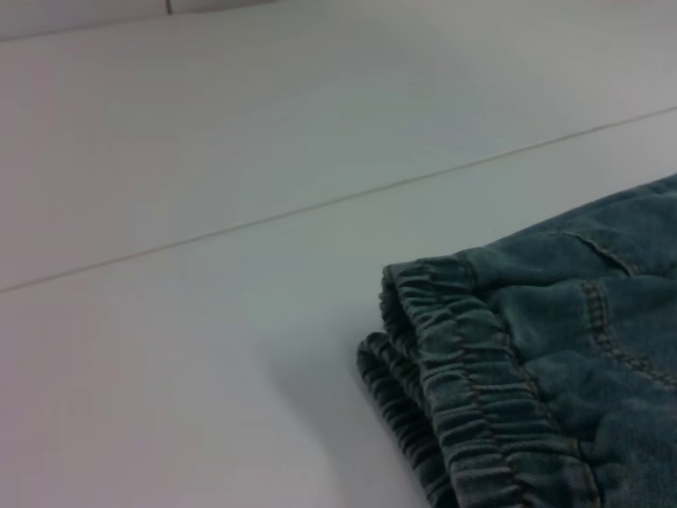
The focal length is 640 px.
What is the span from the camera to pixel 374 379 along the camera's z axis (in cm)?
29.2

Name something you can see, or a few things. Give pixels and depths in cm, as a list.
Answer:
- gathered waist (467, 360): 26.6 cm

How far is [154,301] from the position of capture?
347 mm

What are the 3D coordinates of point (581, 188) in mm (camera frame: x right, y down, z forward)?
(161, -44, 419)

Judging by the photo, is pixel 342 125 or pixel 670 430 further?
pixel 342 125

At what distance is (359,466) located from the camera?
0.260 meters

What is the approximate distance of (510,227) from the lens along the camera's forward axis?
15.18 inches

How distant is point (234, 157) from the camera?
0.486 m

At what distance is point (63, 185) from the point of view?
46.5 cm

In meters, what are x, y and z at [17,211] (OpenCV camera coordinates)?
(-0.211, -0.031, 0.438)

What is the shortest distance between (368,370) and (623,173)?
0.820 feet

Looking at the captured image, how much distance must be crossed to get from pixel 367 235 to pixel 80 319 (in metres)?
0.166

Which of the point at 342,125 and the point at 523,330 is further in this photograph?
the point at 342,125

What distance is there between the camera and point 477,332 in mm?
275

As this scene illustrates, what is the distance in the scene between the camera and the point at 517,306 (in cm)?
29.0

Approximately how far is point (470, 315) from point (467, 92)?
0.342m

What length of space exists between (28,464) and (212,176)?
0.811 ft

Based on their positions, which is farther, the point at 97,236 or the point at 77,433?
the point at 97,236
